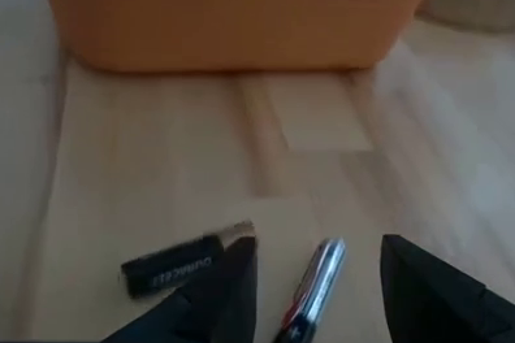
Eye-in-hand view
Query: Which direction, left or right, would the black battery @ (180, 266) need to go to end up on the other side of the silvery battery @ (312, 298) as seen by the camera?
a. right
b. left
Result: a
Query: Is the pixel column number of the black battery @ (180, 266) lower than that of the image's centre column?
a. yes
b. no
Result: a
